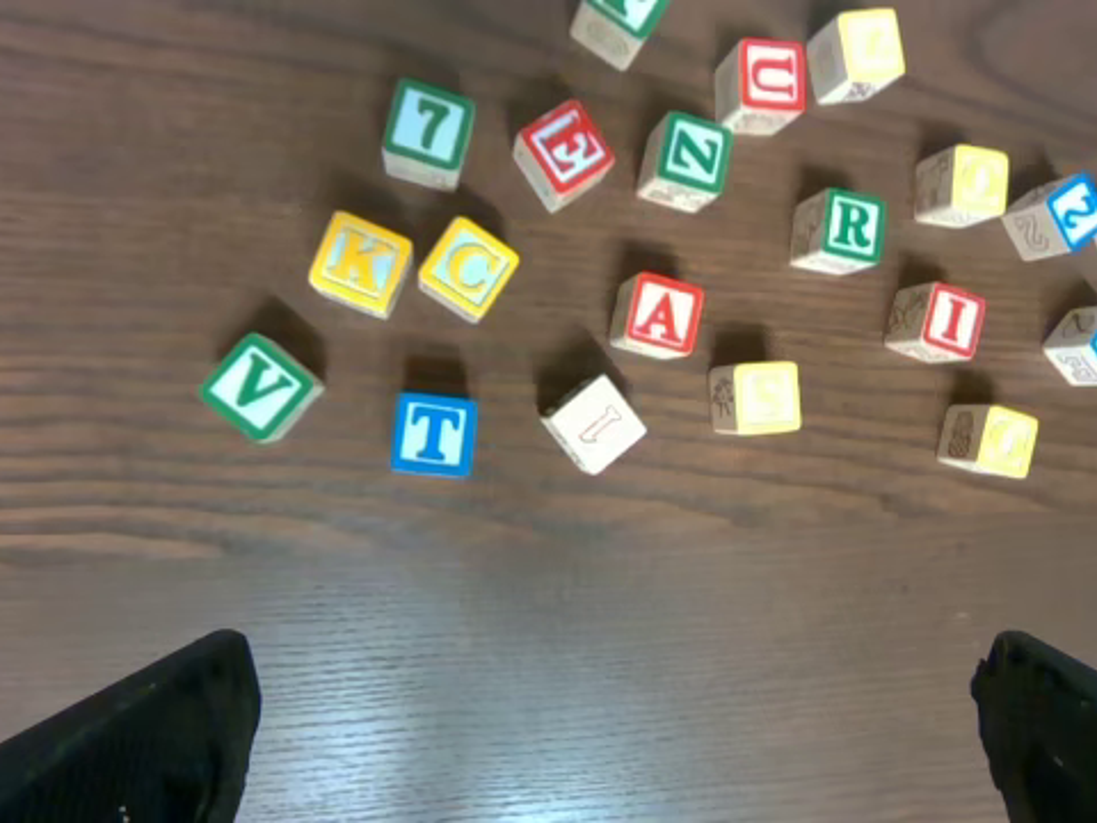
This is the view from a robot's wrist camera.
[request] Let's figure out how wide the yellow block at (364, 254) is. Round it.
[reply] roughly 3 centimetres
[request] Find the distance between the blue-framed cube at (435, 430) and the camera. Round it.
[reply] 29 centimetres.
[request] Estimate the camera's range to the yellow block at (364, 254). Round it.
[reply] It's roughly 28 centimetres from the lens.
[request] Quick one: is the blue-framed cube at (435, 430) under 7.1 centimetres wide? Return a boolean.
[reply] True
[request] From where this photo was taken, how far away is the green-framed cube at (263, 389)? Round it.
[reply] Around 27 centimetres.
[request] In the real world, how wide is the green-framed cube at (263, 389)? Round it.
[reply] The green-framed cube at (263, 389): about 3 centimetres.
